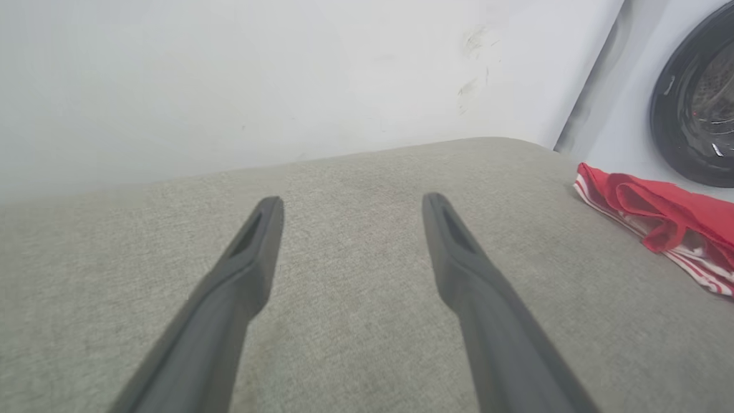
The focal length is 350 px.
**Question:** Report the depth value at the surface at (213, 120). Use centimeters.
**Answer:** 45.1

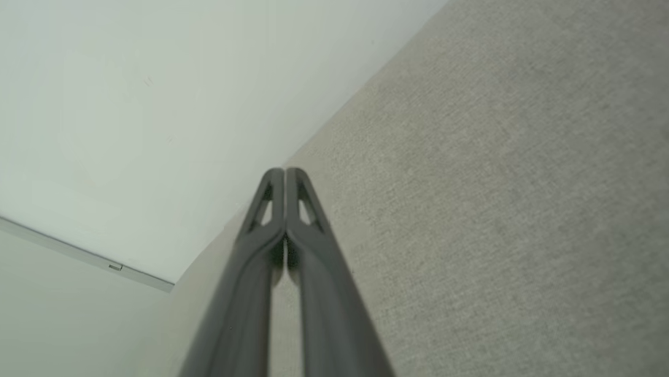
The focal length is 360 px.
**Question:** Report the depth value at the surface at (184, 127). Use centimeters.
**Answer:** 69.7

